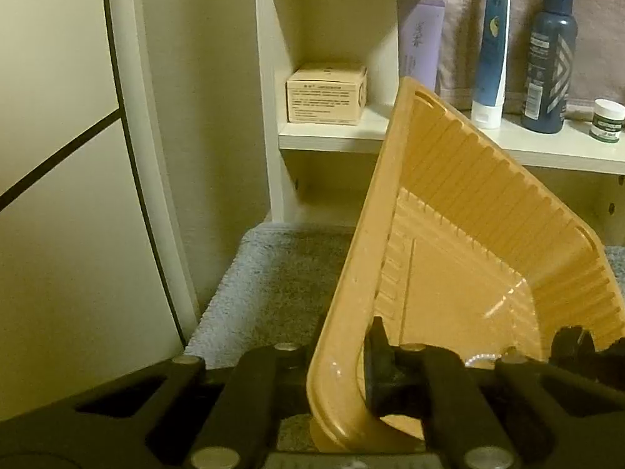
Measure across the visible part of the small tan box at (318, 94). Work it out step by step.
Physical size ≈ 6.8 cm
Endpoints: (287, 94), (366, 94)
Size in pixels = 366 − 287 = 79 px
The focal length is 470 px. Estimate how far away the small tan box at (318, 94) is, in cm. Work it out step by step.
Distance from the camera = focal length × physical size / size in pixels = 470 × 6.8 / 79 = 40.5 cm
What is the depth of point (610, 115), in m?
0.374
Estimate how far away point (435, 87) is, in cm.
38.4
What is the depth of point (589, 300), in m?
0.303
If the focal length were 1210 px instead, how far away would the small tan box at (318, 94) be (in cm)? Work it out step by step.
Distance from the camera = focal length × physical size / size in pixels = 1210 × 6.8 / 79 = 104.2 cm
